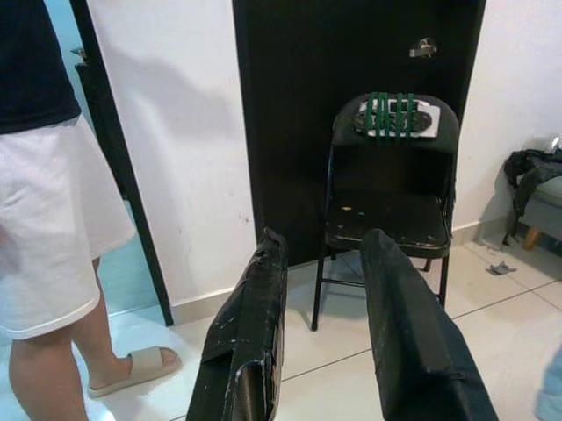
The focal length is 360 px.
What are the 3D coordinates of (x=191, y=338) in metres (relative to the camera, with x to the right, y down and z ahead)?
(-0.311, 0.439, 1.190)

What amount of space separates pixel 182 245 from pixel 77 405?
0.507 m

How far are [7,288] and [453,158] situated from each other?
1.163m

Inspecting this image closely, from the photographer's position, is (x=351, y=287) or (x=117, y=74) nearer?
(x=117, y=74)

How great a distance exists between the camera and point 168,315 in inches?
48.12

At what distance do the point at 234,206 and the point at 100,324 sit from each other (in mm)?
498

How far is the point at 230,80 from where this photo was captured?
3.185 ft

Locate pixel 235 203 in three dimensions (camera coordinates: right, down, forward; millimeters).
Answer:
(-156, -16, 1137)

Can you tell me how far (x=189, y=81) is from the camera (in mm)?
935

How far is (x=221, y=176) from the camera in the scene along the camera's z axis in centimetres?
108.1

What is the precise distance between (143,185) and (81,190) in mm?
361

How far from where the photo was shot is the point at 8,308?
0.568m

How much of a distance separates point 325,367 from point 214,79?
883 mm

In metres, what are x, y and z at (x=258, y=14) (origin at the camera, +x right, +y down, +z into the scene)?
(-0.073, -0.541, 0.994)

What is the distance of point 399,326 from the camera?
0.224 feet

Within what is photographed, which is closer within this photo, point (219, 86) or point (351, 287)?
point (219, 86)

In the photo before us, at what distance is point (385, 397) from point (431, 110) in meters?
1.177

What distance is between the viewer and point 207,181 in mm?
1072

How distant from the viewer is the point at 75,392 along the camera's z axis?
2.360 ft

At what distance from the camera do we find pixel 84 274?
62.3 centimetres

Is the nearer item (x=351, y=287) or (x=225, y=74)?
(x=225, y=74)
